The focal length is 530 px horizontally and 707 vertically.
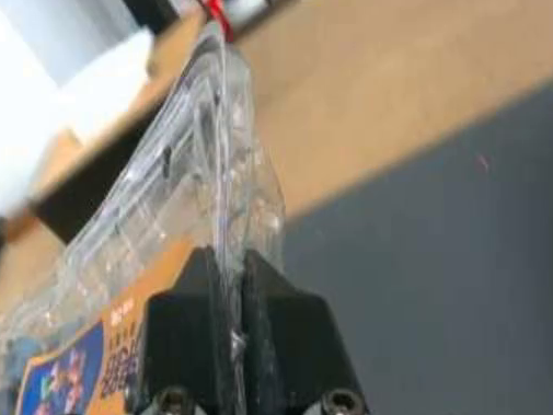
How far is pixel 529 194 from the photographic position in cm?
33.9

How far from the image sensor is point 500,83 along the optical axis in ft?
1.31

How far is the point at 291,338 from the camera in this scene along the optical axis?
0.355 ft

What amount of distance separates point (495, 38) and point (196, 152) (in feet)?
1.07

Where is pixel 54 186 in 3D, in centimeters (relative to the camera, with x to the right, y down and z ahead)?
(-23.6, -1.7, 53.8)

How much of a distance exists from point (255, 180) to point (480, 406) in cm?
18.8

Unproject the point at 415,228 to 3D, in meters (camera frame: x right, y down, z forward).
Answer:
(0.089, 0.012, 0.370)

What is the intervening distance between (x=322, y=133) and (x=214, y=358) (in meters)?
0.39

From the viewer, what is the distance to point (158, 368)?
9.5 centimetres

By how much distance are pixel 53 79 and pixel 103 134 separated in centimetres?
18.9

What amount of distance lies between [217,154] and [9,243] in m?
0.72

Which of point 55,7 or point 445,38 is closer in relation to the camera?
point 445,38

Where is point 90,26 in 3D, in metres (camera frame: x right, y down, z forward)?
(-0.267, -0.194, 0.744)

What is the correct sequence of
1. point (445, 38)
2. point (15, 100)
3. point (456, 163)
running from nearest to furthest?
point (456, 163) < point (445, 38) < point (15, 100)

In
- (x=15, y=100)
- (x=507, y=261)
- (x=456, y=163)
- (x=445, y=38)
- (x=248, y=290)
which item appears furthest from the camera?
(x=15, y=100)

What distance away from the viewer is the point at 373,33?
51.6 cm

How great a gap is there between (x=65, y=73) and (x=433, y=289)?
0.54m

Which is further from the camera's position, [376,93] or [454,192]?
[376,93]

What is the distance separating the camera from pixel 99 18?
766 millimetres

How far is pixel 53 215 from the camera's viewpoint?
542mm

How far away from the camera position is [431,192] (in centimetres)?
37.9

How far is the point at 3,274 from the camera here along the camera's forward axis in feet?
2.35

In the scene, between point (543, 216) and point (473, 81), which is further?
point (473, 81)
